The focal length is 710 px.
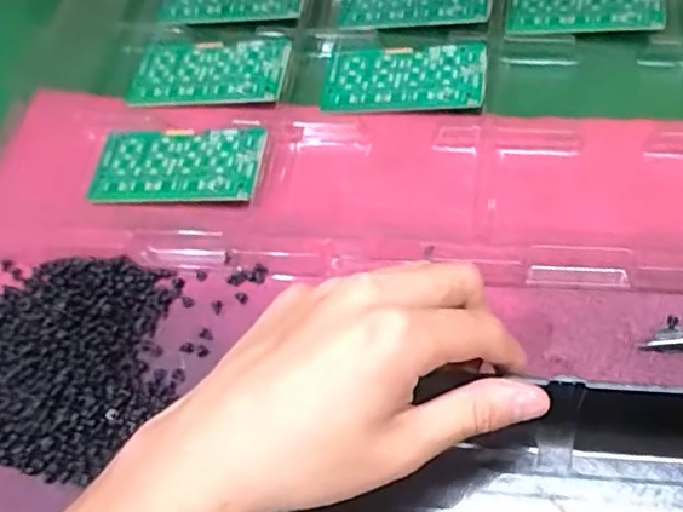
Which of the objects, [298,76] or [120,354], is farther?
[298,76]

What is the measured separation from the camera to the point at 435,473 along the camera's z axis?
30.4 centimetres

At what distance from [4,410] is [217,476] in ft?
0.55

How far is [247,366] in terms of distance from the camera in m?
0.26

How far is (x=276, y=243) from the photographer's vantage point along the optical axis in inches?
14.97

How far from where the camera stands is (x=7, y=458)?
0.35m

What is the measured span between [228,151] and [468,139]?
0.434 feet

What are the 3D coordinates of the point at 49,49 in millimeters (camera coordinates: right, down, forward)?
(-180, -129, 489)

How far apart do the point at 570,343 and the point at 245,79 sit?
245 millimetres

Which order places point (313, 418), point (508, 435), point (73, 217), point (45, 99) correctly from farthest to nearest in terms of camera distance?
point (45, 99), point (73, 217), point (508, 435), point (313, 418)

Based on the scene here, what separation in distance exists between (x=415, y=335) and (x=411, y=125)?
0.639ft

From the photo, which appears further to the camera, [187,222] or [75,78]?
[75,78]

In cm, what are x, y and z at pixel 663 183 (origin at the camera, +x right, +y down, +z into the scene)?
(17.1, -3.9, 36.0)

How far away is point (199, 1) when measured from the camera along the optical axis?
19.11 inches

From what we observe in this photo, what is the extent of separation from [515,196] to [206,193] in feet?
0.54

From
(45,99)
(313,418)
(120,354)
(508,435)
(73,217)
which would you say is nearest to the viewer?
(313,418)

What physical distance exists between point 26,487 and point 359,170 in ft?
0.73

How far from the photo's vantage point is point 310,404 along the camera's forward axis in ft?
0.77

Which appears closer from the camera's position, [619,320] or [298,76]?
[619,320]

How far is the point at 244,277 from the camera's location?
14.78 inches

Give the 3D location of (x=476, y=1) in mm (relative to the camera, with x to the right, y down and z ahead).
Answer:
(85, -157, 442)

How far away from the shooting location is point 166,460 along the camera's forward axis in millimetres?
245

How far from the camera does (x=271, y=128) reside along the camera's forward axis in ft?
1.36
